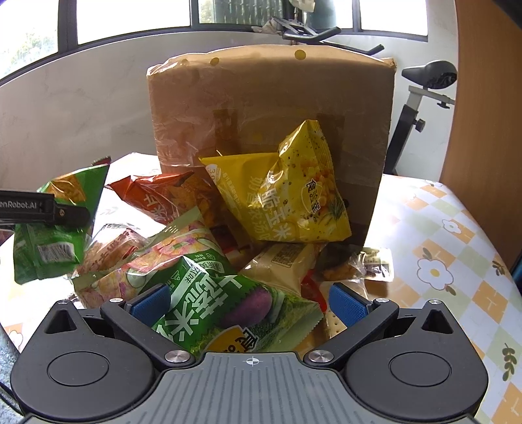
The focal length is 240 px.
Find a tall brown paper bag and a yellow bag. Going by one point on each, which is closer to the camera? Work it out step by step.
Tall brown paper bag: pixel (271, 108), depth ≈ 22.3 cm
Yellow bag: pixel (287, 192), depth ≈ 19.2 cm
Comparison: 19.2 < 22.3
Closer: yellow bag
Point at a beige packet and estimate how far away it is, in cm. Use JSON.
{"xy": [281, 264], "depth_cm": 20.0}
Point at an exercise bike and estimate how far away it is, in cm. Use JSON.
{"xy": [414, 100], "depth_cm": 67.1}
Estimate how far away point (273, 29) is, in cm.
118.5
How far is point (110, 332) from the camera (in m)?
0.074
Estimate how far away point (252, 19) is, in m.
1.220
